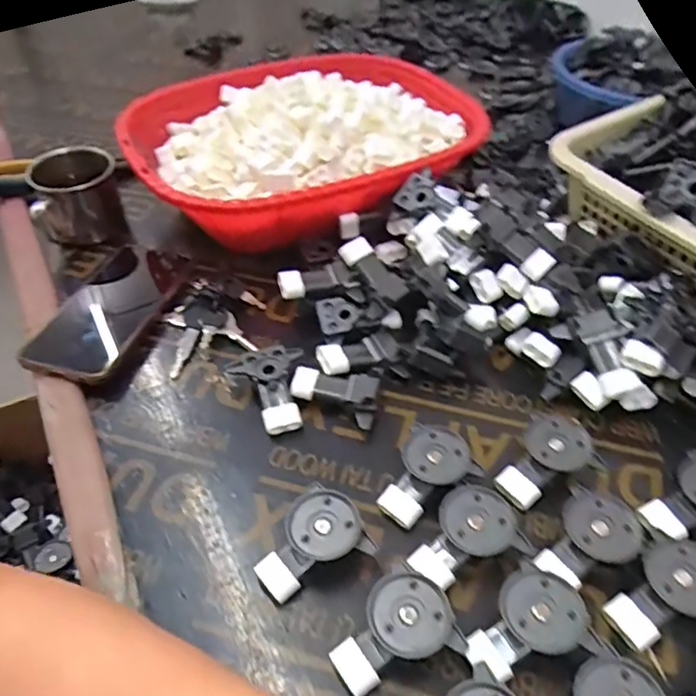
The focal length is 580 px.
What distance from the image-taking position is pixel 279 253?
56.9 centimetres

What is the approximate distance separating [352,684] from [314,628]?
0.126ft

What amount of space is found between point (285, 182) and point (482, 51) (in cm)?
59.0

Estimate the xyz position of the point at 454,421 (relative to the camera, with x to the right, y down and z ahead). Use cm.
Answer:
(7.9, 5.4, 43.5)

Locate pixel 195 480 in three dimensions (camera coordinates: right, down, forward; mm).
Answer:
(-104, 90, 400)

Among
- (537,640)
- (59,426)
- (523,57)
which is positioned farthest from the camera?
(523,57)

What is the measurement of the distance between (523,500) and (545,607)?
0.248 feet

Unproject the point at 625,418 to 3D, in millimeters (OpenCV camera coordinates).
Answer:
(207, 52, 436)

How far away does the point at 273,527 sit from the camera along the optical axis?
1.229ft

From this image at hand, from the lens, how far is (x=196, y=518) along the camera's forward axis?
15.00 inches

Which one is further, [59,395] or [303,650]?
[59,395]

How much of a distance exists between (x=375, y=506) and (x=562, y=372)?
17.7 cm

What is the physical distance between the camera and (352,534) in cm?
34.9

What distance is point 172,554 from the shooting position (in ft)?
1.20

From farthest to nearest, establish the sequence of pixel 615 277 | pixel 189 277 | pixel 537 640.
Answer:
pixel 189 277 > pixel 615 277 > pixel 537 640

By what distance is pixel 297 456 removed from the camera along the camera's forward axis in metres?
0.41

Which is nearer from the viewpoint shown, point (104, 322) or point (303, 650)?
point (303, 650)

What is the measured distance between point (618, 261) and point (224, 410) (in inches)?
13.30

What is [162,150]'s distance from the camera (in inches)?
23.61

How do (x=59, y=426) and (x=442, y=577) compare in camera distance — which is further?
(x=59, y=426)

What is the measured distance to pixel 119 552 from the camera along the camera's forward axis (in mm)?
359

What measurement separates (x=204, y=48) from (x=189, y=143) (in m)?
0.49

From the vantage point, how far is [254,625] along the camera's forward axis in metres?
0.34
